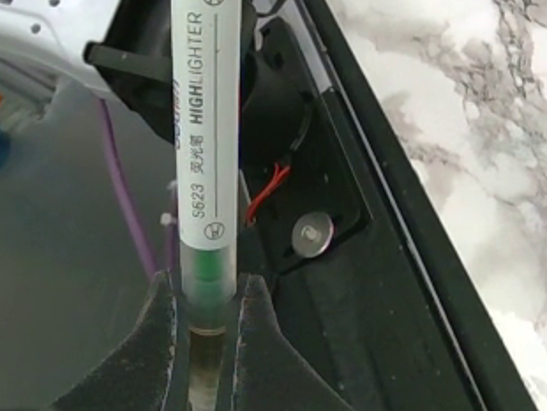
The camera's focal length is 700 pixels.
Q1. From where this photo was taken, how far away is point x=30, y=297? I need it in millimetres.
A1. Roughly 607 millimetres.

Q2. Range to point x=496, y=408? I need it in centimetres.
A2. Roughly 32.0 centimetres.

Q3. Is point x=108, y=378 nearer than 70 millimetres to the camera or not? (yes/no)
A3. No.

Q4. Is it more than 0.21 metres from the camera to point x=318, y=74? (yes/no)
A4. Yes.

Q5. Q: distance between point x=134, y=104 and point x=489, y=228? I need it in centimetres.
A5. Roughly 20.1 centimetres.

